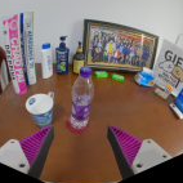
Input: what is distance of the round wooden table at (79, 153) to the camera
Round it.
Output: ~33 centimetres
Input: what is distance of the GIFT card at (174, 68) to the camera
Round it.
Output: ~62 centimetres
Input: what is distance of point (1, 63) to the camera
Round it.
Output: ~60 centimetres
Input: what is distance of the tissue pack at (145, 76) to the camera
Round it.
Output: ~70 centimetres
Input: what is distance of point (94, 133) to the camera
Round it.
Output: ~41 centimetres
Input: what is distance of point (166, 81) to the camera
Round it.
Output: ~70 centimetres
